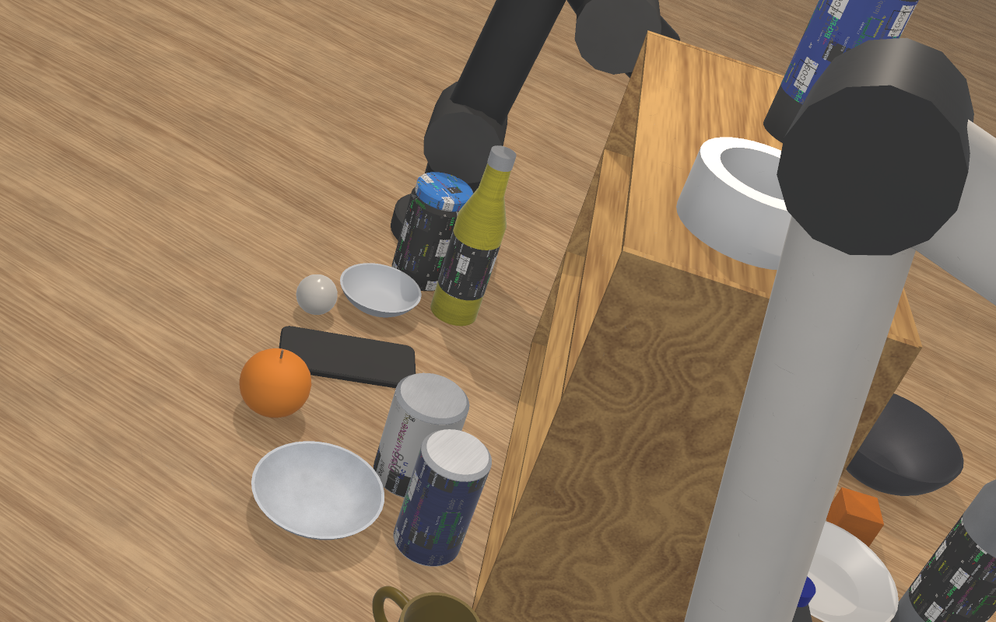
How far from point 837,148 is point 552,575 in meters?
0.554

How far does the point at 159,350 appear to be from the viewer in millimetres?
1172

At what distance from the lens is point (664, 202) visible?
825mm

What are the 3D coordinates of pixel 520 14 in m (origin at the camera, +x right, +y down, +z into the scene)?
(0.027, -0.351, 1.297)

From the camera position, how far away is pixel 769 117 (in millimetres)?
1005

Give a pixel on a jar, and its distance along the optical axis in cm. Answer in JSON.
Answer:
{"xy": [429, 226], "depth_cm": 134.0}

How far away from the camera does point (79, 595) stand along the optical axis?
0.904 m

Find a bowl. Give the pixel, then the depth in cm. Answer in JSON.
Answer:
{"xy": [317, 490], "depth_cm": 106.7}

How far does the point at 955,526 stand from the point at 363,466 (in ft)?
1.925

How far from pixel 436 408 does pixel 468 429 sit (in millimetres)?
166

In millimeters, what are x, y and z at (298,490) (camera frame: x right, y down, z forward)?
(-193, 174, 1059)

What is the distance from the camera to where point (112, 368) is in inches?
44.46

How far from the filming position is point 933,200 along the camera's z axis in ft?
1.483

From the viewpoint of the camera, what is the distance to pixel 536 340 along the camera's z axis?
4.472ft

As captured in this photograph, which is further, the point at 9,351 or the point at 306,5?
the point at 306,5

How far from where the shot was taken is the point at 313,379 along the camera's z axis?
1203mm

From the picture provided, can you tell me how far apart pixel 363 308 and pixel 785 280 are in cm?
83.4

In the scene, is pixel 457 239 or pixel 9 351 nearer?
pixel 9 351

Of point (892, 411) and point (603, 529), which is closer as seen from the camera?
point (603, 529)
